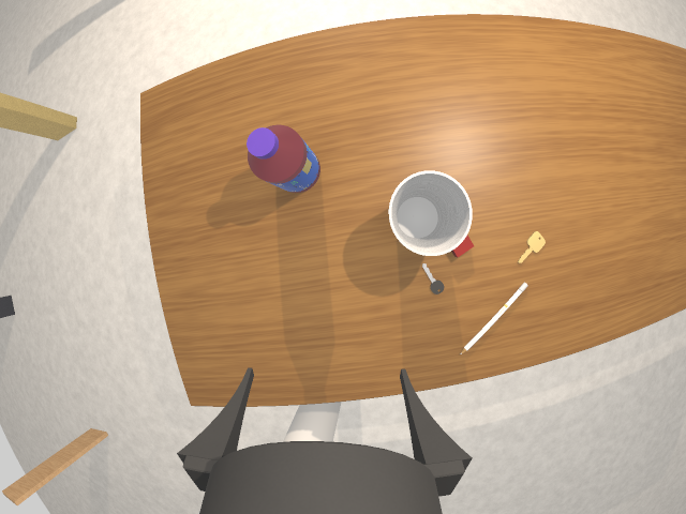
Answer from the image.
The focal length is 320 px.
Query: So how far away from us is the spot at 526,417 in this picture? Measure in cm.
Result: 123.9 centimetres
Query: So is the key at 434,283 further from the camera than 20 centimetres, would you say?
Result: Yep
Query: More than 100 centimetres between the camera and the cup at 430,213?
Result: Nope
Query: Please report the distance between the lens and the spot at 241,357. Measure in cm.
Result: 48.3 centimetres
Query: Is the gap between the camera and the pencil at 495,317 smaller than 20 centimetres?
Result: Nope
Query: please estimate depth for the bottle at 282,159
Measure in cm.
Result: 32.2 centimetres
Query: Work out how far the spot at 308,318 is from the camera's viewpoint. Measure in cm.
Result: 46.6 centimetres
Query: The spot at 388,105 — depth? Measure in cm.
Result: 43.0 centimetres
